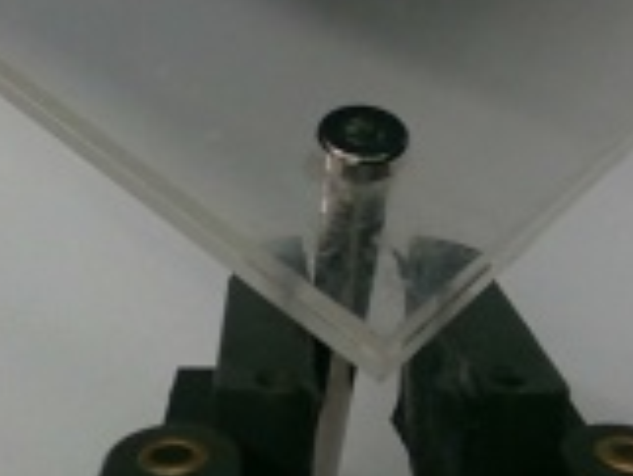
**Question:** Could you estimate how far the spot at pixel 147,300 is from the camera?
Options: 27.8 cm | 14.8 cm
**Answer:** 14.8 cm

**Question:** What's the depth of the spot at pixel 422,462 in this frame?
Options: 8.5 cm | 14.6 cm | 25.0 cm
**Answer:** 8.5 cm

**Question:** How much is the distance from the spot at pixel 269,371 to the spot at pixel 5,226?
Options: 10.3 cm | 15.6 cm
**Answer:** 10.3 cm

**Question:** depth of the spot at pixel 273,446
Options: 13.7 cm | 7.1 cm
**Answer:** 7.1 cm

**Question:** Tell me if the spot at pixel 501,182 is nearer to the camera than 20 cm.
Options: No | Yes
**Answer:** Yes

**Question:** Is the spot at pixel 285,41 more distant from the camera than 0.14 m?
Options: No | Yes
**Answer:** Yes

